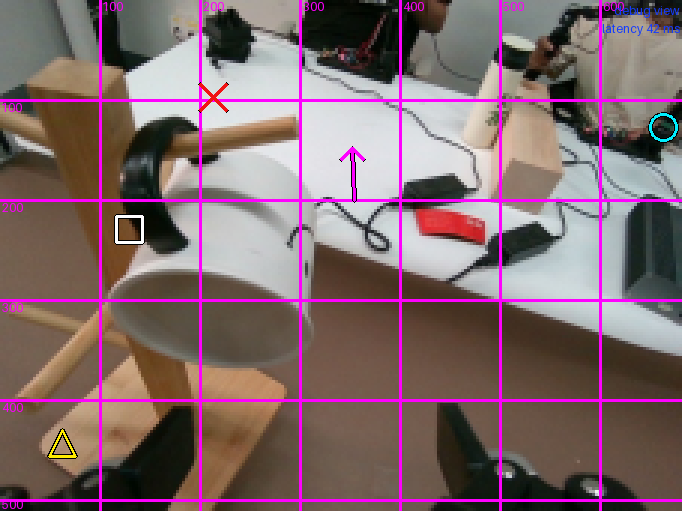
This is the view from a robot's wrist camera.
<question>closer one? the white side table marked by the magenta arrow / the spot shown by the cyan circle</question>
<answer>The white side table marked by the magenta arrow.</answer>
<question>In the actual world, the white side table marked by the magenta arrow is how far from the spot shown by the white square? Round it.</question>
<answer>65 cm.</answer>
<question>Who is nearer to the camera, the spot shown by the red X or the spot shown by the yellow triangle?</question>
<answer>The spot shown by the yellow triangle.</answer>
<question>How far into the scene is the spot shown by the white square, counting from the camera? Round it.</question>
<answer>20 cm.</answer>
